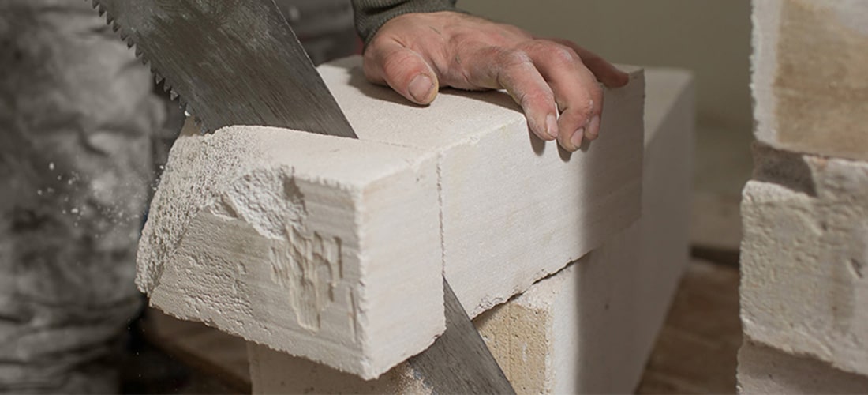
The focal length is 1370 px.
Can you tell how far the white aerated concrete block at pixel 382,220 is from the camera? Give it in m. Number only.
0.744
